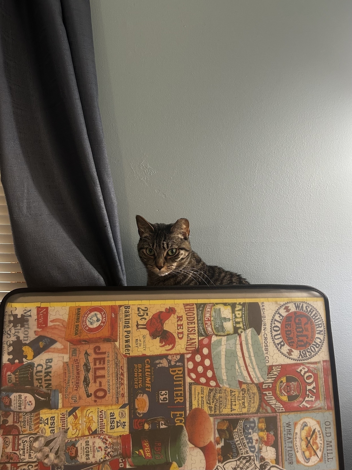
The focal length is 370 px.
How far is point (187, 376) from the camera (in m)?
0.58
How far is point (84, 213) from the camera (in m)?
0.69
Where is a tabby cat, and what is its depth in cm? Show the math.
Pixel: (177, 257)
Endpoints: (138, 232), (248, 283)
Apparent size = sqrt((248 - 138)^2 + (283 - 232)^2) = 121 px
Physical size: about 23.0 cm
Distance from the camera = focal length * physical size / apparent size = 370 * 23.0 / 121 = 70.3 cm
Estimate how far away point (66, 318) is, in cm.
58.5
